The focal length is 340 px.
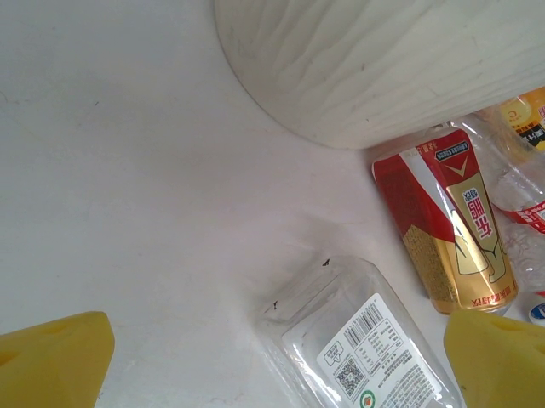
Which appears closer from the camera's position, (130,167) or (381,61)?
(381,61)

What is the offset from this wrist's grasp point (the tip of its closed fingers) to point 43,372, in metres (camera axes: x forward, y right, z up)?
(-0.025, -0.049, 0.000)

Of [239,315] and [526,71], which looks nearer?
[526,71]

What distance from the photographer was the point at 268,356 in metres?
0.235

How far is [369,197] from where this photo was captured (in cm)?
28.9

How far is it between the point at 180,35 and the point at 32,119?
0.384 ft

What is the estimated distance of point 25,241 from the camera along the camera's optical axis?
0.193 m

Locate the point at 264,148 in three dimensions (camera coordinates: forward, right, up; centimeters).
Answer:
(25.9, -0.7, 4.3)

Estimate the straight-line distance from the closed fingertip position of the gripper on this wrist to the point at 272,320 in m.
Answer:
0.137

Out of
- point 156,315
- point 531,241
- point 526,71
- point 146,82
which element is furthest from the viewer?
point 531,241

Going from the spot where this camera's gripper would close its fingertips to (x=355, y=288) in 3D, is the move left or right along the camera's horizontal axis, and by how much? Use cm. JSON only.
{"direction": "right", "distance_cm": 5.1}

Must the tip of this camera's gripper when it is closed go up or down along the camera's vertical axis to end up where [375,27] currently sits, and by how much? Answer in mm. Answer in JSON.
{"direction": "up", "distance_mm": 112}

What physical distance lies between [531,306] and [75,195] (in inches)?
16.80

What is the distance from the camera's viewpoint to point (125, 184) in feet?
0.716

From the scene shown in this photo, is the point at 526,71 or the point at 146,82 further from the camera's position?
the point at 146,82

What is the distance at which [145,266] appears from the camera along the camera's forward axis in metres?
0.215

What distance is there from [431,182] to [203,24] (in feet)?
0.685

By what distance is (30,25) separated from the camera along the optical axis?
21.2 centimetres

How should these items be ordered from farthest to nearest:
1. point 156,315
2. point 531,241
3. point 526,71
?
1. point 531,241
2. point 156,315
3. point 526,71

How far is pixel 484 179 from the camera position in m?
0.337

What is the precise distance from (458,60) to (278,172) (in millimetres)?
144

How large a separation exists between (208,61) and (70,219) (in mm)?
148

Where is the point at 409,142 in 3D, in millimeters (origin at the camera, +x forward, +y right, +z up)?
(258, 105, 47)

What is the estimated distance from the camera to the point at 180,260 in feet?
0.734

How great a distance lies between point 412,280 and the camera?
29.3cm

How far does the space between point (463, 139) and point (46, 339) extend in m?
0.274

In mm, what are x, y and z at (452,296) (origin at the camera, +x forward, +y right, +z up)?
(257, 139, -72)
